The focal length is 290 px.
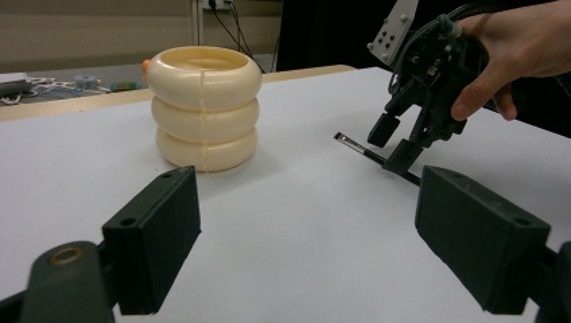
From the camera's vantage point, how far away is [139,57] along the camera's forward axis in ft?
5.124

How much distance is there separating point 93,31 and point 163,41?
32.6cm

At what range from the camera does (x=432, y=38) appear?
0.254 metres

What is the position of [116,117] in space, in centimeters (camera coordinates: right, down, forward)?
(-21.1, -5.5, 36.2)

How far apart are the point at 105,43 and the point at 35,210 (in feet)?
5.027

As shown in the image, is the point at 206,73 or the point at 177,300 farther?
the point at 206,73

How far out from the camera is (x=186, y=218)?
90 millimetres

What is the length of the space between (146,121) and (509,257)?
379 mm

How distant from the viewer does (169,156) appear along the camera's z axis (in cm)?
28.7

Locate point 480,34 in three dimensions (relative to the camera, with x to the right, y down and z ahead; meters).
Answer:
(0.172, -0.113, 0.256)

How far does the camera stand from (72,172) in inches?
10.58

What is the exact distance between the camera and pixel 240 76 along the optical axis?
0.251 m

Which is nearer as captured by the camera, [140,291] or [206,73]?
[140,291]

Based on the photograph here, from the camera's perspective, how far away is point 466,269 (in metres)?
0.077

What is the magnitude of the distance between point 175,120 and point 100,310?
230 mm

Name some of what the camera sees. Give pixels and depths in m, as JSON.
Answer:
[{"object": "handle", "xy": [353, 144], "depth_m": 0.371}, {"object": "holder", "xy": [204, 106], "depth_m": 0.247}]

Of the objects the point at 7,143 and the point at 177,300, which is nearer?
the point at 177,300

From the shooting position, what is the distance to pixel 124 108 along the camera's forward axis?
1.263 feet
